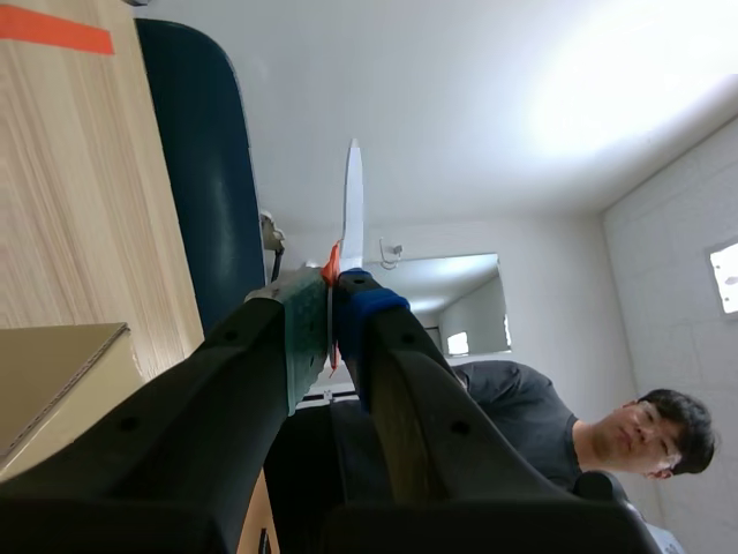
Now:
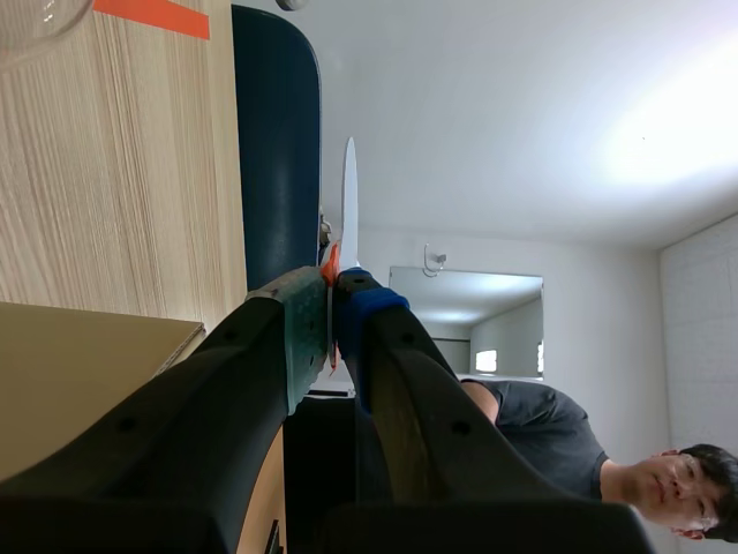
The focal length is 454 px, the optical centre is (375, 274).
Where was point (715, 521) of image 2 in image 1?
[678, 456]
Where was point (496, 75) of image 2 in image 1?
[420, 63]
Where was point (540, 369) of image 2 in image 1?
[508, 343]
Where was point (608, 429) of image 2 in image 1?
[579, 389]
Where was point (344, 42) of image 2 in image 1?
[266, 47]
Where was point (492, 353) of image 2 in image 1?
[463, 335]
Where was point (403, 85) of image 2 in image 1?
[331, 84]
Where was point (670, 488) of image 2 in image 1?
[635, 436]
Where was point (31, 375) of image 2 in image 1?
out of view
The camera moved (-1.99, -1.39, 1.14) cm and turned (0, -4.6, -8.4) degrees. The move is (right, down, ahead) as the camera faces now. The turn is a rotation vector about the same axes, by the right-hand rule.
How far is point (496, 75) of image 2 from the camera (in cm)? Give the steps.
In image 1: (420, 63)
Lens distortion: small
Without the rotation = (420, 63) rotated by (0, 4.6, 8.4) degrees = (488, 72)
Shift in x = 488 − 496 = -8 px, too small to triangulate
Depth ≈ 127.9 cm
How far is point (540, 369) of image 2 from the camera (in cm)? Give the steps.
In image 1: (508, 343)
Lens distortion: small
Without the rotation = (508, 343) rotated by (0, 4.6, 8.4) degrees = (537, 367)
Shift in x = 537 − 540 = -3 px, too small to triangulate
Depth ≈ 244.8 cm
